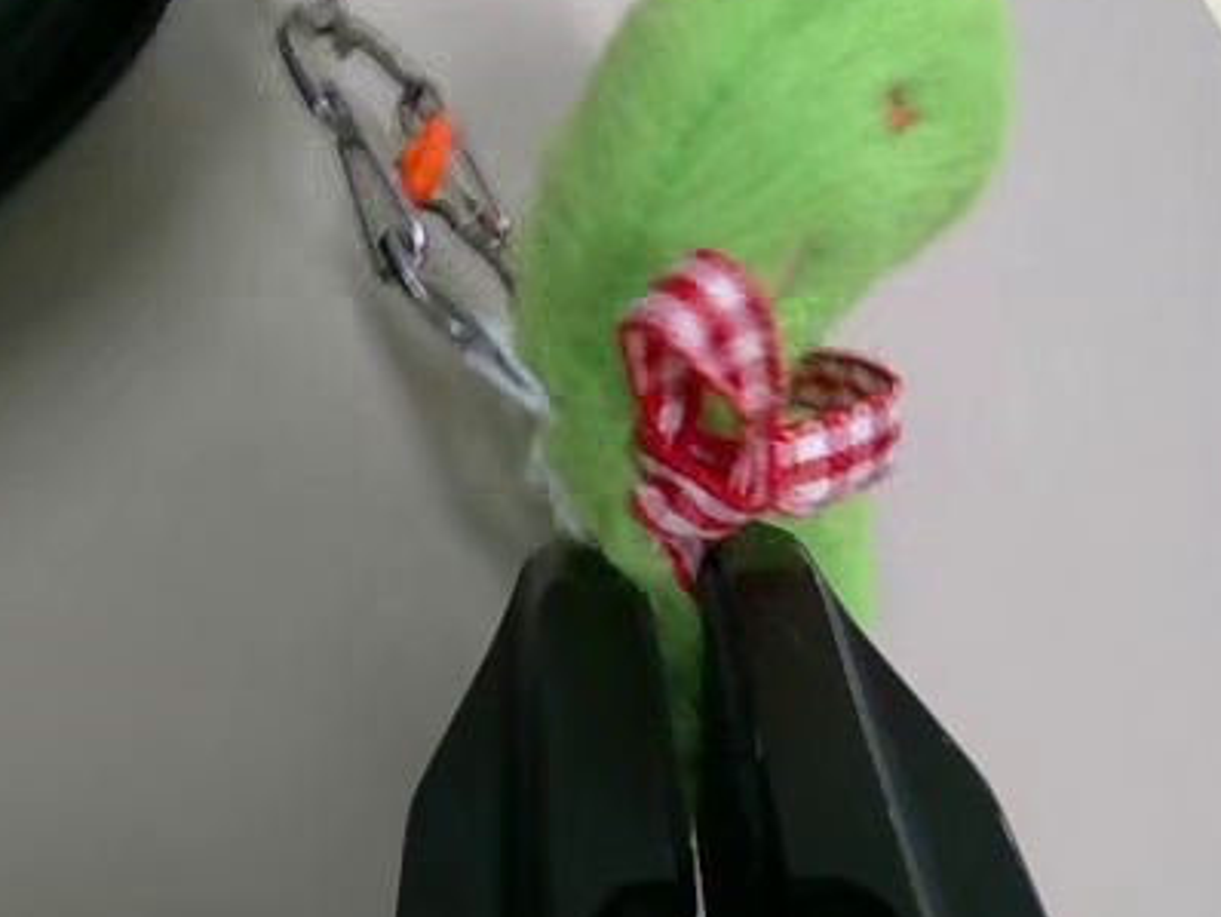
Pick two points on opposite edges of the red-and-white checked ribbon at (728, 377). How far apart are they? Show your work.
True span ≈ 1.9 cm
Endpoints: (672, 275), (804, 514)
Span in the image = √((804 - 672)² + (514 - 275)²) = 273 px
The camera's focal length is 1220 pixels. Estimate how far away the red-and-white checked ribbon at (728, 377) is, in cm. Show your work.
Depth = focal length · true span / span in the image = 1220 · 1.9 / 273 = 8.5 cm
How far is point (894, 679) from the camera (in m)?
0.074
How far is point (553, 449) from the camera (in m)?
0.086
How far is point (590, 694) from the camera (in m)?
0.070
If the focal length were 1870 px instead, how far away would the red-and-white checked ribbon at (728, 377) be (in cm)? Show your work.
Depth = focal length · true span / span in the image = 1870 · 1.9 / 273 = 13.0 cm
